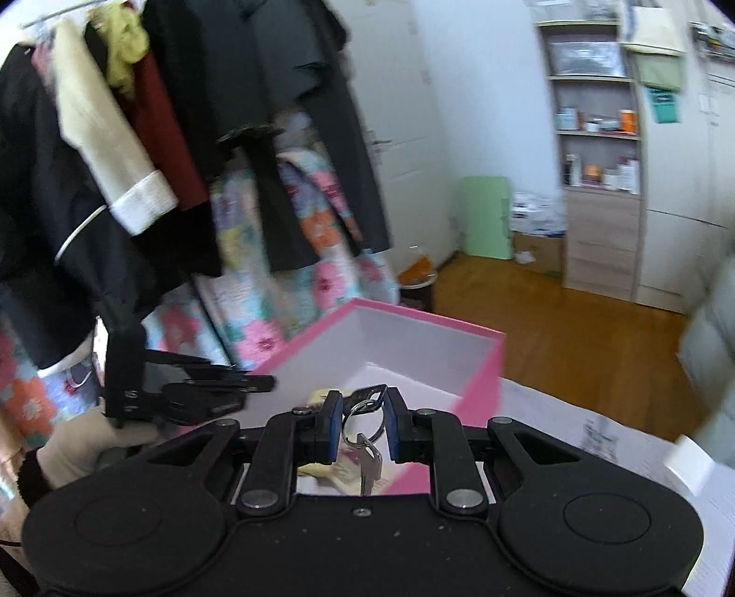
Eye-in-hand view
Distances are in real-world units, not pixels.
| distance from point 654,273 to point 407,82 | 178 cm. |
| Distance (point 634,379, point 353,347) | 136 cm. |
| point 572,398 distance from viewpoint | 116 cm. |
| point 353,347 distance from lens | 46 cm. |
